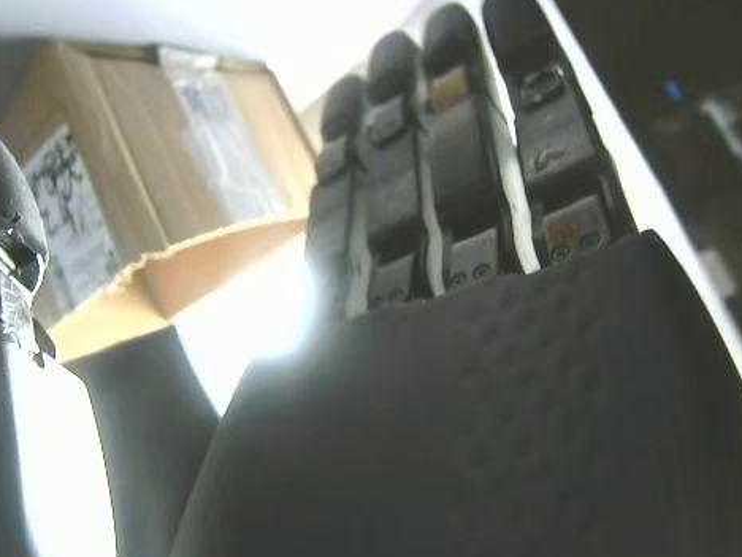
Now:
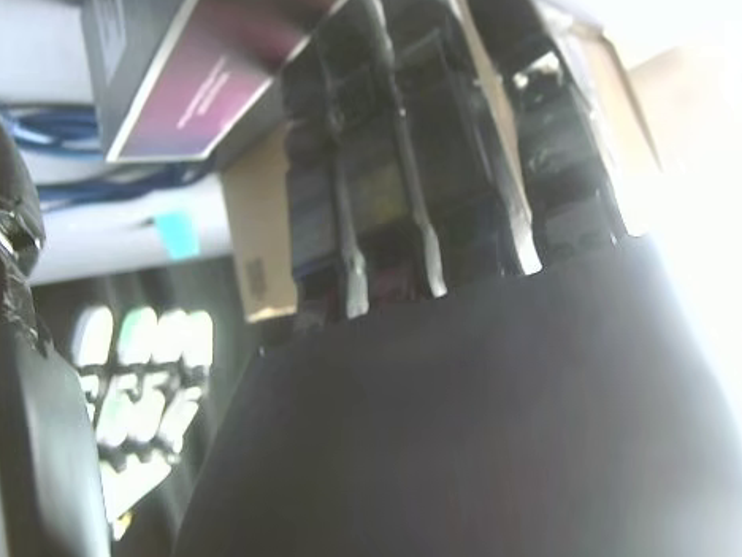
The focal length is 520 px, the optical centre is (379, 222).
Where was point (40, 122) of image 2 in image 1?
out of view
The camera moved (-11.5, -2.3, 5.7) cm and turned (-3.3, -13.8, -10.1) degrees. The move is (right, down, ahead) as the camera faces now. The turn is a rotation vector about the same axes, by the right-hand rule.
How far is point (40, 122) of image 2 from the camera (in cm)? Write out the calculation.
Match in image 1: out of view, so can't triangulate
Depth ≈ 25.6 cm
